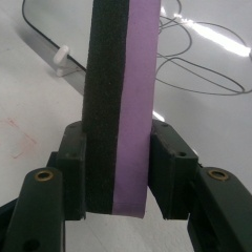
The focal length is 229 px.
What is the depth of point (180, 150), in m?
0.08
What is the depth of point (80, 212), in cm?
7.6
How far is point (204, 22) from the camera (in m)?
0.18
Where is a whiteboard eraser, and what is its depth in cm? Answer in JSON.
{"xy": [120, 99], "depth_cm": 8.9}
